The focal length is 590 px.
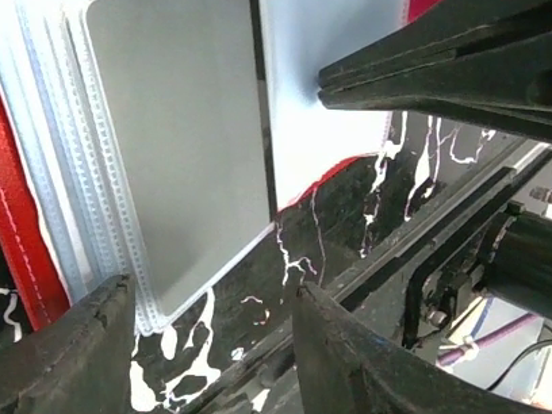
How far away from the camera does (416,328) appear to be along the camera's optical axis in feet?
1.19

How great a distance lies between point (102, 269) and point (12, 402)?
0.07m

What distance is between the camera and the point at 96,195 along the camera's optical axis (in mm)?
130

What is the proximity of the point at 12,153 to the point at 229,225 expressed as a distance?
0.07 metres

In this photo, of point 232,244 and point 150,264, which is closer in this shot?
point 150,264

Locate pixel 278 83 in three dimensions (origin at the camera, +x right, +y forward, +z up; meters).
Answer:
(0.000, 0.169, 0.035)

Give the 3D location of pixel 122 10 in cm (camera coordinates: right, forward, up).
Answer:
(-3.1, 11.8, 4.0)

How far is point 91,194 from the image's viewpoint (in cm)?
12.9

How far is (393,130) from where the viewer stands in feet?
0.86

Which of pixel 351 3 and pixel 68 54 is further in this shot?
pixel 351 3

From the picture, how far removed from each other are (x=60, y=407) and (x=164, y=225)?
0.239 ft

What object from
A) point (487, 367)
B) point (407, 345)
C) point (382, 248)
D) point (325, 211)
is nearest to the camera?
point (325, 211)

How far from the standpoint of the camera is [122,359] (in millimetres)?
130

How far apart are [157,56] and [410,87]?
0.07m

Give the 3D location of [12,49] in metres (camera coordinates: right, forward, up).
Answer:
(-0.050, 0.107, 0.030)

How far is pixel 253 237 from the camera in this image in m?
0.18

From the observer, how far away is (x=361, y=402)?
0.262ft

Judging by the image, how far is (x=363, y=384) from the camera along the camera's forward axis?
0.273 feet

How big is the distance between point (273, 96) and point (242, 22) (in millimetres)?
27

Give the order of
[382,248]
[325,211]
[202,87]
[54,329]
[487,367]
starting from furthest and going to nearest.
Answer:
[487,367] → [382,248] → [325,211] → [202,87] → [54,329]

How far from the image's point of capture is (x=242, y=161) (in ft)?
0.55

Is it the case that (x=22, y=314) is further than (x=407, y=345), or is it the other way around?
(x=407, y=345)

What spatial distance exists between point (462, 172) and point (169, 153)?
9.41 inches
